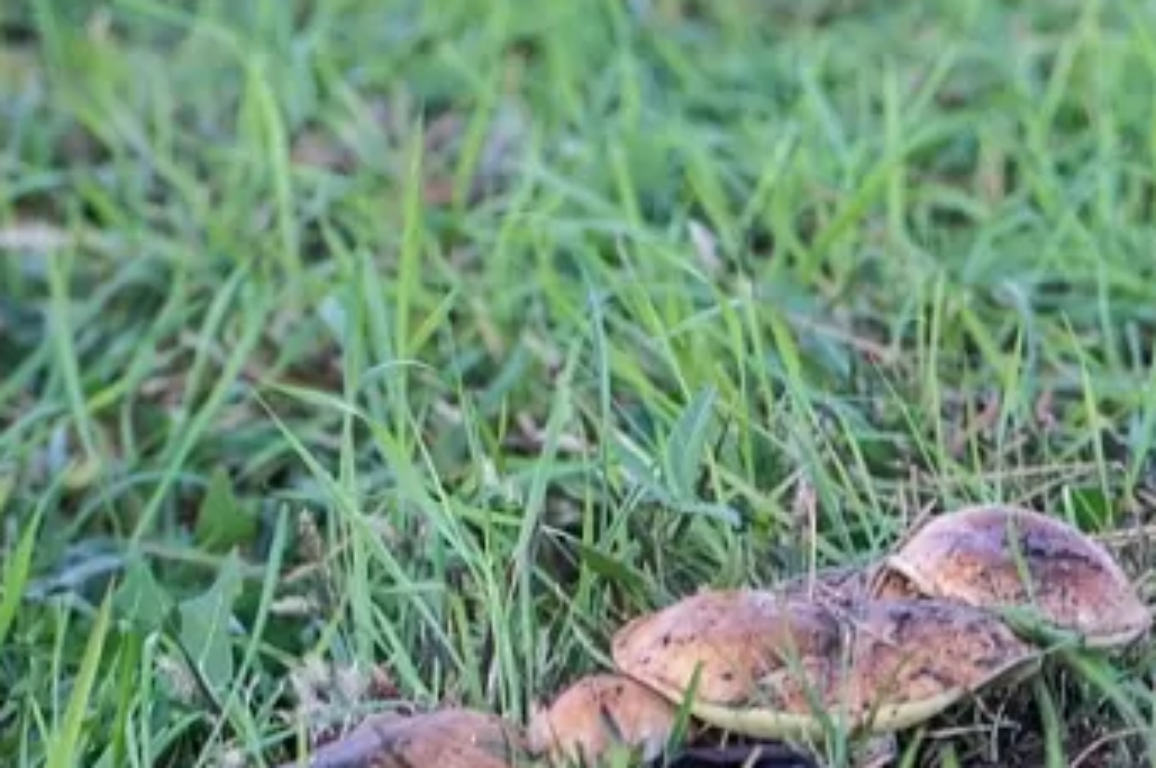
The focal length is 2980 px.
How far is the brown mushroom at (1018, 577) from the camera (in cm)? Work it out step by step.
Edge pixels: (906, 537), (1152, 625)
Real size ≈ 22.2 cm
Size in the image = √((1152 − 906)² + (625 − 537)²) = 261 px
Distance = focal length × real size / size in the image = 2980 × 22.2 / 261 = 253.5 cm
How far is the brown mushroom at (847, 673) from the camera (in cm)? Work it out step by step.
Edge pixels: (612, 657), (1035, 657)
Real size ≈ 34.6 cm
Size in the image = 1035 − 612 = 423 px
Distance = focal length × real size / size in the image = 2980 × 34.6 / 423 = 243.8 cm
